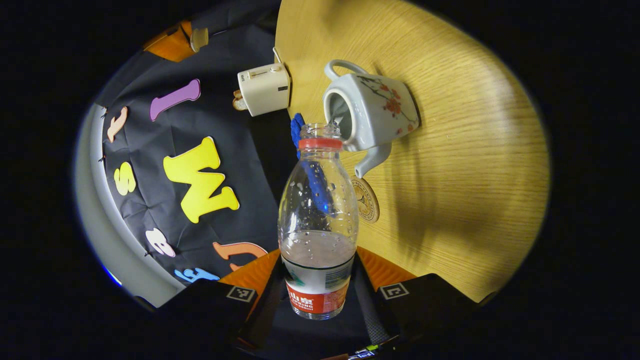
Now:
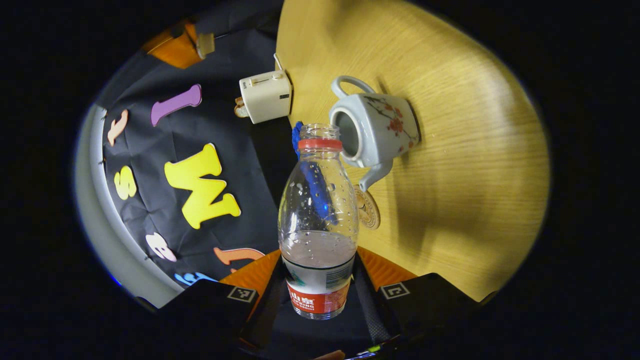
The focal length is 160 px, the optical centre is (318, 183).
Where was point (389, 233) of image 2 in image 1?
[389, 226]
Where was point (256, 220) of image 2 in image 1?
[255, 213]
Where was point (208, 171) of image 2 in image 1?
[206, 165]
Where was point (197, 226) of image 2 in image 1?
[195, 220]
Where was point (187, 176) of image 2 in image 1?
[185, 170]
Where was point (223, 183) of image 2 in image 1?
[221, 176]
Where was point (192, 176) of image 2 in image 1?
[190, 169]
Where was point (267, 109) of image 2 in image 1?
[265, 102]
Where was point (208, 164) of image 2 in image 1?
[206, 157]
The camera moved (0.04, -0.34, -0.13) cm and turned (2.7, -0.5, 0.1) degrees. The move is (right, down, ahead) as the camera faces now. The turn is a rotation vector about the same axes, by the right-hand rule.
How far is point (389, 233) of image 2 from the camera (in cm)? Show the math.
Match in image 1: (389, 226)
Lens distortion: too large to triangulate
Depth ~ 21.3 cm
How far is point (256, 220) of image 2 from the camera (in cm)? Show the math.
Match in image 1: (255, 213)
Lens distortion: too large to triangulate
Depth ~ 58.3 cm
